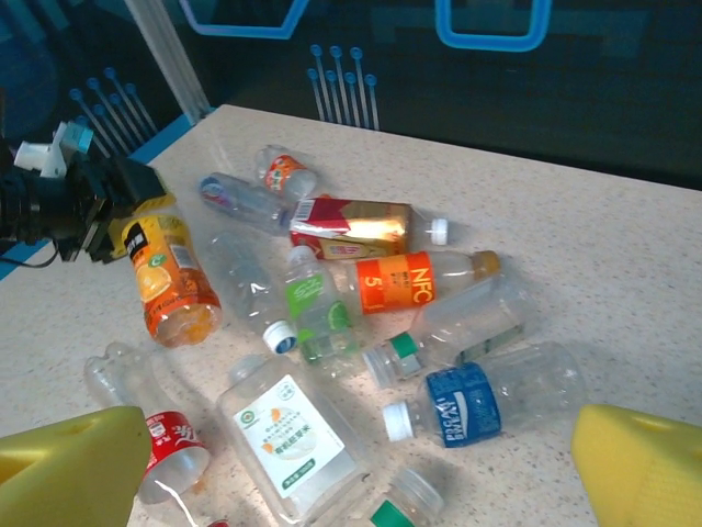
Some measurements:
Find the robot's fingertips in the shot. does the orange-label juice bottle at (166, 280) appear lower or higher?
higher
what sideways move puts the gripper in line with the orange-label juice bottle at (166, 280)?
left 16.8 centimeters
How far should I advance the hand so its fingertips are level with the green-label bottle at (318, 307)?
29.3 centimeters
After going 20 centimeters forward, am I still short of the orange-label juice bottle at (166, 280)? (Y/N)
Y
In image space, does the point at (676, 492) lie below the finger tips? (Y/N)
Y
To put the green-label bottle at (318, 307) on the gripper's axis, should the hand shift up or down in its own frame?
down
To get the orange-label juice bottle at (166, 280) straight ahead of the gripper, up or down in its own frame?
down
